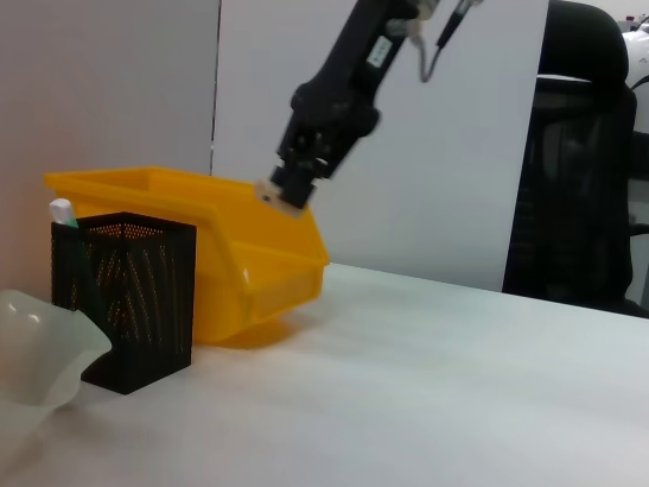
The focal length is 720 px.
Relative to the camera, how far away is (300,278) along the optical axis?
632 mm

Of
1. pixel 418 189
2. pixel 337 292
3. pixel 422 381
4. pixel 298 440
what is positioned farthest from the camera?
pixel 418 189

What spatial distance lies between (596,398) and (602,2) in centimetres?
231.8

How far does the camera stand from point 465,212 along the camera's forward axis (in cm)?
90.4

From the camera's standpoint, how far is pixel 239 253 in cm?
70.8

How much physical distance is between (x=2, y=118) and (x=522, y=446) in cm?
50.2

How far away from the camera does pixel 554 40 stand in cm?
190.0

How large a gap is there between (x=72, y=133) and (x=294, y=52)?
1.036 ft

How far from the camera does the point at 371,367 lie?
58.2 centimetres

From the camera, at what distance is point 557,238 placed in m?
1.971

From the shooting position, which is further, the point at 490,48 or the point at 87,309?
the point at 490,48

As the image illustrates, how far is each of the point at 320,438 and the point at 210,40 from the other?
0.614 m

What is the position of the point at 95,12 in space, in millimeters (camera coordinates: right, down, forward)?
(-223, -226, 723)

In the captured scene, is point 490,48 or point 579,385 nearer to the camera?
point 579,385

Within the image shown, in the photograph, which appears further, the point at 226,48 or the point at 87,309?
the point at 226,48

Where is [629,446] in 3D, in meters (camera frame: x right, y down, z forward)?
(0.205, 0.137, 0.484)

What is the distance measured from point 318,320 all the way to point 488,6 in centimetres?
43.1

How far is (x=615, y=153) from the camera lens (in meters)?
1.927

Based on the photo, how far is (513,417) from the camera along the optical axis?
1.680 feet

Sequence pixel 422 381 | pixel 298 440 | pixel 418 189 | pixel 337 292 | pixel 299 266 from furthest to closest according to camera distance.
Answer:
1. pixel 418 189
2. pixel 337 292
3. pixel 299 266
4. pixel 422 381
5. pixel 298 440

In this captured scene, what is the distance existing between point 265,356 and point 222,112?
45.8 cm

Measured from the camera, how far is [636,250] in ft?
7.906

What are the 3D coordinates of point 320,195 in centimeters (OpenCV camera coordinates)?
(-0.5, -6.3, 94.5)
